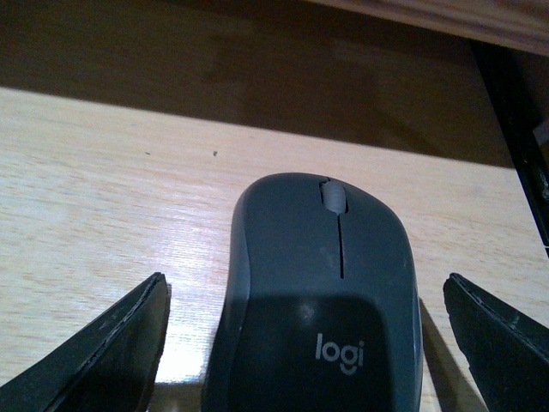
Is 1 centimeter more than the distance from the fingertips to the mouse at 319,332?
Nope.
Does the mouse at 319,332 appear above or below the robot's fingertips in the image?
Below.
